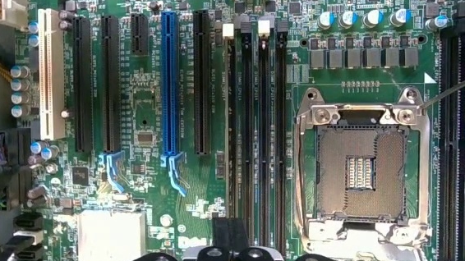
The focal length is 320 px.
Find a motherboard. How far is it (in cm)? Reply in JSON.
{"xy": [248, 77], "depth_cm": 20.2}
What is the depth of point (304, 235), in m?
0.199
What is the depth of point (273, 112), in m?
0.201
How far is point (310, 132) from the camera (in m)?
0.199
